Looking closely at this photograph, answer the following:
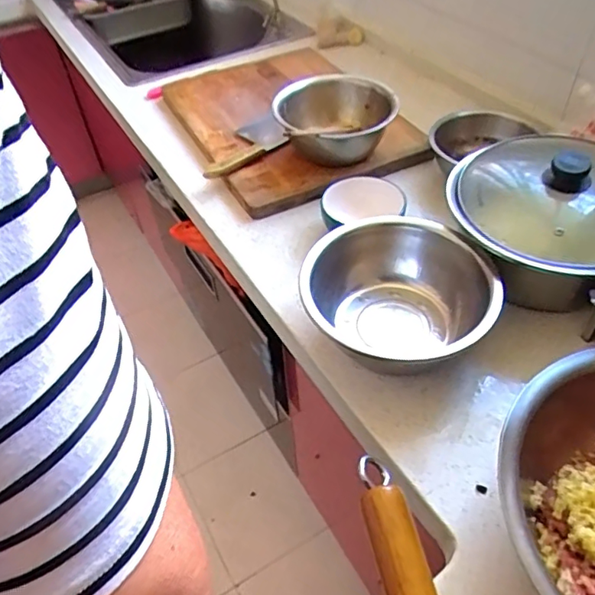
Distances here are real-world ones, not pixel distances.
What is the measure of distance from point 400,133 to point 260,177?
247mm

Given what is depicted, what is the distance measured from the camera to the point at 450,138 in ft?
2.856

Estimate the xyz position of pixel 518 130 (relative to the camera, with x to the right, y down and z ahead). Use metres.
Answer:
(0.329, -0.248, 0.802)

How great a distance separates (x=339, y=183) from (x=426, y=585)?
0.562 metres

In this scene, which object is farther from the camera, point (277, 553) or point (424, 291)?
point (277, 553)

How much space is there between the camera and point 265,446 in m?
1.301

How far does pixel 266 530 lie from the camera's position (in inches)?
48.49

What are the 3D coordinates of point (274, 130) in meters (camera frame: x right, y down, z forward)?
(-0.038, -0.272, 0.879)

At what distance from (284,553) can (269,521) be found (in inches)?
2.96

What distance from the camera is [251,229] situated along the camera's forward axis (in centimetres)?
80.0

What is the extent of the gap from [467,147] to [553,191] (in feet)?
0.667

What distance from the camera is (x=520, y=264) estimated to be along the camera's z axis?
1.943 feet

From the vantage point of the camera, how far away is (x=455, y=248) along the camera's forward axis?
64.3cm

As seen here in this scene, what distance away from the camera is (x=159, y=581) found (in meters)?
0.204

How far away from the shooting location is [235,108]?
3.153 feet

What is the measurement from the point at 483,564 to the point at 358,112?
661 mm

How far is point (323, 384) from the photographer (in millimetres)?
644

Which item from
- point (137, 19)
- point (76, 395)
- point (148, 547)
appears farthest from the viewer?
point (137, 19)

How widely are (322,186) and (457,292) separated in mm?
267

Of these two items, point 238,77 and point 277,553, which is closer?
point 238,77

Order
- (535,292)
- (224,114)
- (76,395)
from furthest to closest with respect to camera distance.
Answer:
(224,114) → (535,292) → (76,395)

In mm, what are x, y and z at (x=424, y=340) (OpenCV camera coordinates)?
(163, 55, 693)

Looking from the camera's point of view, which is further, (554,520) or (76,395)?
(554,520)
